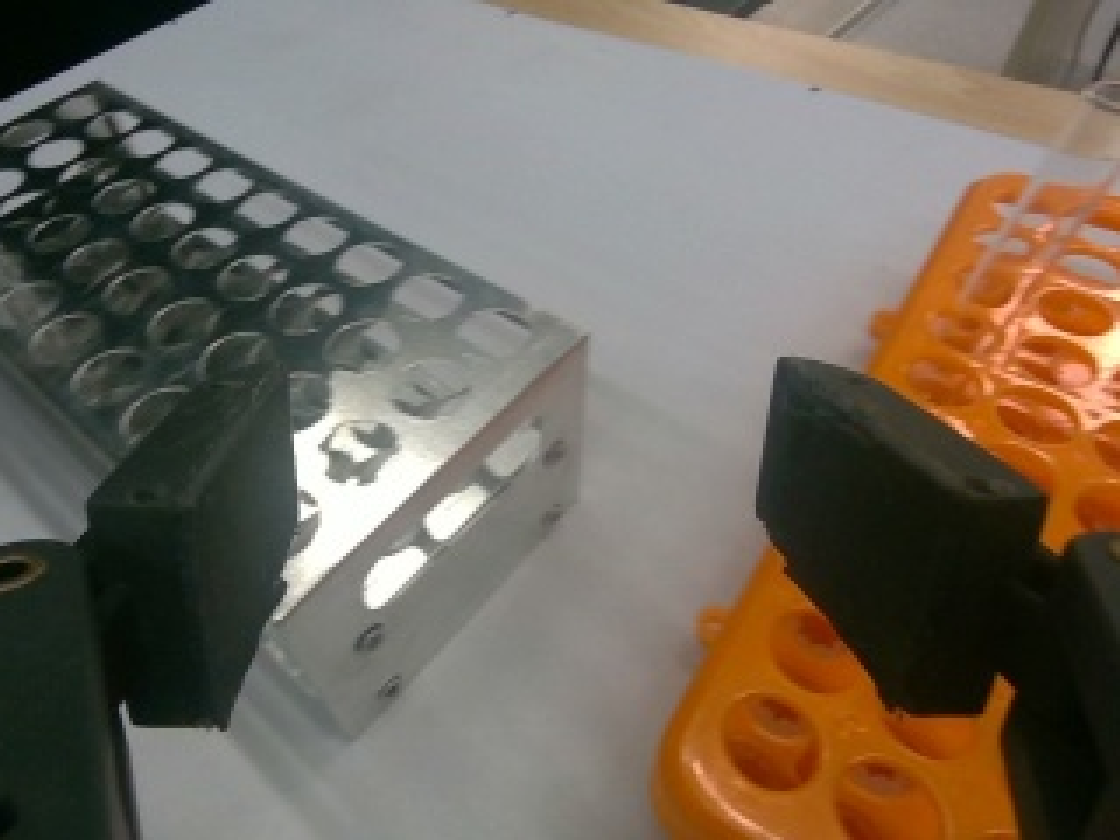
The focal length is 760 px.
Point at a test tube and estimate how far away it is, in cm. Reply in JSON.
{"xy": [1100, 138], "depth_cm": 16.6}
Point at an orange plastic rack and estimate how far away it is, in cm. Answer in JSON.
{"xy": [1062, 365], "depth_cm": 20.4}
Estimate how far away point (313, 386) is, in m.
0.18
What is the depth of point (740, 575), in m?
0.23
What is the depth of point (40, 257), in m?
0.23
